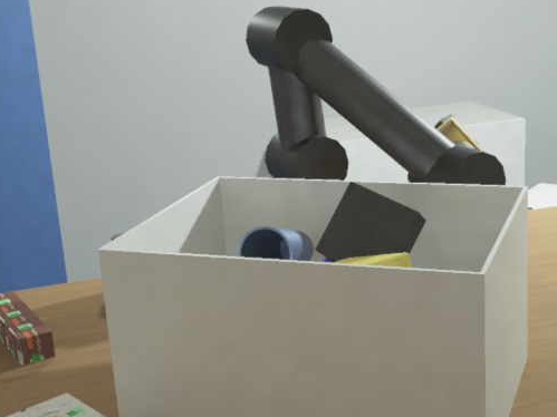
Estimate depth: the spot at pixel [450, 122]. The range from the camera to the spot at pixel [450, 122] is 150.0 cm.
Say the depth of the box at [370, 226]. The box at [370, 226] lies at roughly 106.4 cm from the camera.
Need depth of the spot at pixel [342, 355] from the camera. Relative to the camera, the spot at pixel [342, 355] sits at a depth of 93.8 cm.
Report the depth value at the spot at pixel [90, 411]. In camera coordinates, the spot at pixel [90, 411] has a depth of 97.4 cm.
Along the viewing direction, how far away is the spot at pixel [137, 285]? The distance between the lens and the spot at pixel [137, 285] is 100.2 cm.
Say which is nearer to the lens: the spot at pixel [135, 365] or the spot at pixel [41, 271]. Out of the spot at pixel [135, 365] and the spot at pixel [41, 271], closest to the camera is the spot at pixel [135, 365].
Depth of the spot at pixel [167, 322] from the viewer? The distance between the lens and the spot at pixel [167, 322] is 100.2 cm.
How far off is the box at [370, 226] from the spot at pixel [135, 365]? A straight line from the spot at pixel [135, 365] to the box at [370, 226] would be 29.5 cm long.
